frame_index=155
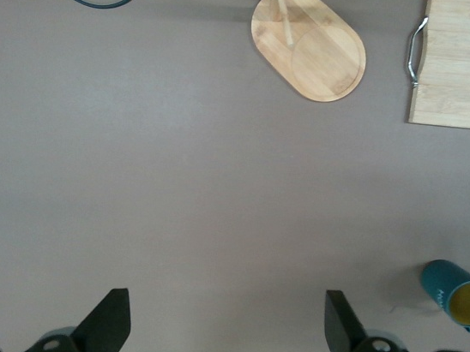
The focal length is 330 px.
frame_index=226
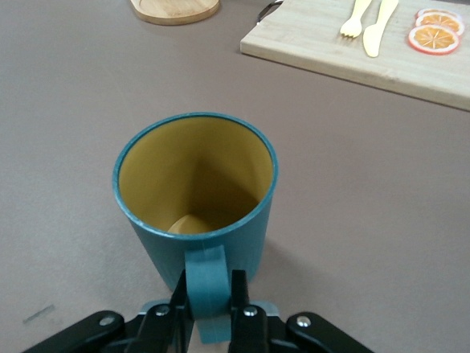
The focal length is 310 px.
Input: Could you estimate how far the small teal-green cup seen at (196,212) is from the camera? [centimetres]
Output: That's 23.1 cm.
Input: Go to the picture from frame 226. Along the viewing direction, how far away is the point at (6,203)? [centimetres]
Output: 26.4 cm from the camera.
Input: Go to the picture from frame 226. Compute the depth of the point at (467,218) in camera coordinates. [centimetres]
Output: I'd estimate 24.6 cm.
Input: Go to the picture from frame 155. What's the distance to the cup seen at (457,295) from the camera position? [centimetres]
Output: Maybe 57.3 cm.
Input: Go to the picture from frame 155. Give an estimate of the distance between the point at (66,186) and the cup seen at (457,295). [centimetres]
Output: Straight line: 74.9 cm.
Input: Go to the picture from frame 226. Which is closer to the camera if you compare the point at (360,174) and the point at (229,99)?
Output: Closer: the point at (360,174)
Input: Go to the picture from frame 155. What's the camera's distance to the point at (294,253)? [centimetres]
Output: I'd say 62.7 cm.
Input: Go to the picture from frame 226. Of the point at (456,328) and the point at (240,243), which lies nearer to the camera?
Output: The point at (240,243), I think.
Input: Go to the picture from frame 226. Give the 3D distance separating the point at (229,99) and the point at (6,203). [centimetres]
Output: Best guess: 23.8 cm.
